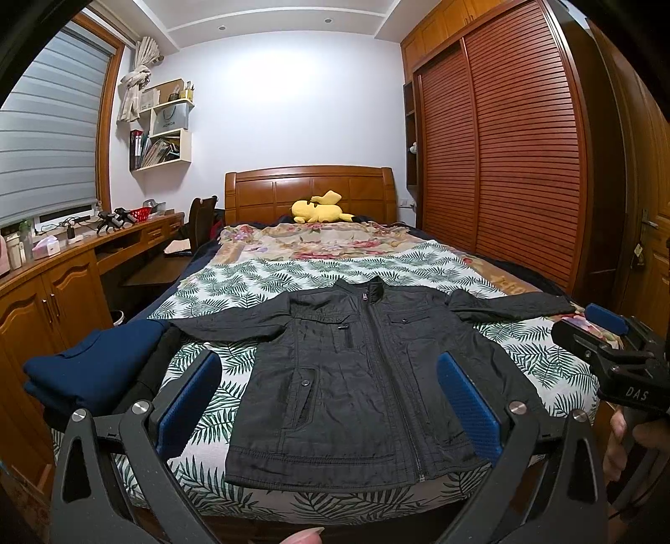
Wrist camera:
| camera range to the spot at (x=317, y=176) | 1.69 m |
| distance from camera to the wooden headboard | 1.69 m |
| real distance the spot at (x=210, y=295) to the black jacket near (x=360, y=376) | 0.52 m |
